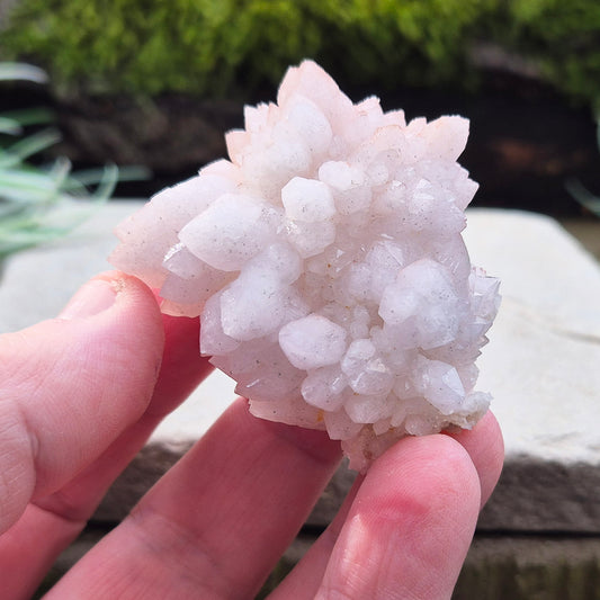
Operator: Tell me how wide the mineral specimen is.
A) 33 mm B) 50 mm C) 75 mm
Robot: B)
